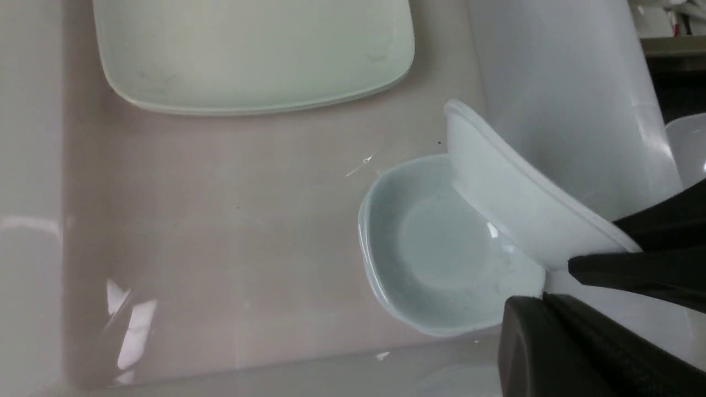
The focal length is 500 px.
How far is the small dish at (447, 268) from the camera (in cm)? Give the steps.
Physical size ≈ 12.8 cm
Opposite edges: (374, 182), (494, 325)
Size in pixels = √((494 - 374)² + (325 - 182)²) = 187 px
Depth = focal length × physical size / size in pixels = 500 × 12.8 / 187 = 34.2 cm
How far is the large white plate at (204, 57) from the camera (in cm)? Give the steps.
Physical size ≈ 22.2 cm
Opposite edges: (101, 57), (412, 57)
Size in pixels = 412 - 101 = 311 px
Depth = focal length × physical size / size in pixels = 500 × 22.2 / 311 = 35.7 cm
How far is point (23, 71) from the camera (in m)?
0.334
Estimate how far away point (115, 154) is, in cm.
37.2
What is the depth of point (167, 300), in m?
0.353
